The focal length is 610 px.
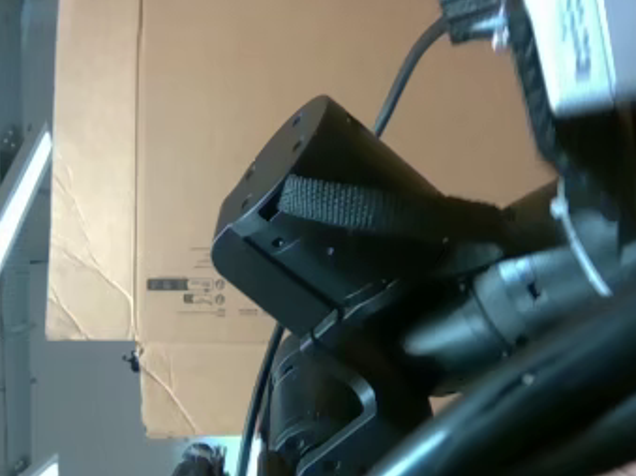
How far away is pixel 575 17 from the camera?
14.5 cm

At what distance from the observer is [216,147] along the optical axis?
38.61 inches

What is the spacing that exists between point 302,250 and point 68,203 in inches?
34.16

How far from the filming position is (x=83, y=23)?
984 millimetres

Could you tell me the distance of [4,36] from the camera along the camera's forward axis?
10.804ft

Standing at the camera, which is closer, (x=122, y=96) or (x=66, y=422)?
(x=122, y=96)

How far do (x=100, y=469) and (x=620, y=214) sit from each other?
12.135ft

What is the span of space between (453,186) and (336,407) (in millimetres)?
797

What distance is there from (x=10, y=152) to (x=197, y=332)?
288.5 centimetres

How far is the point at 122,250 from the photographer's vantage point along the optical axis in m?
0.969

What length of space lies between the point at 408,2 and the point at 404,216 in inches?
34.75

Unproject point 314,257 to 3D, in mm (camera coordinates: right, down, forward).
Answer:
(-2, 7, 210)

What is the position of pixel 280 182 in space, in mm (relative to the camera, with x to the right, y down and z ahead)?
(-13, -18, 200)

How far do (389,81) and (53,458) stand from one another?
10.520 feet

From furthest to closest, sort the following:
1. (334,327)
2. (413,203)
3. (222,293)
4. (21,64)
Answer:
1. (21,64)
2. (222,293)
3. (334,327)
4. (413,203)

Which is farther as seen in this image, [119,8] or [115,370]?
[115,370]

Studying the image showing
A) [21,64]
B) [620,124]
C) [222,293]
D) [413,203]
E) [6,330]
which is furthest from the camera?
[21,64]

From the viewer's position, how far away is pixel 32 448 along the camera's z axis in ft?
11.014

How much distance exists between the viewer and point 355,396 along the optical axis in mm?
235

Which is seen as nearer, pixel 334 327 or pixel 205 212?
pixel 334 327

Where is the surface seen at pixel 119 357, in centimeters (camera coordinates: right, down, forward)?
(-114.4, 68.5, 338.6)

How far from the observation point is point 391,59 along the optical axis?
0.995m

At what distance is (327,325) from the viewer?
22.7cm
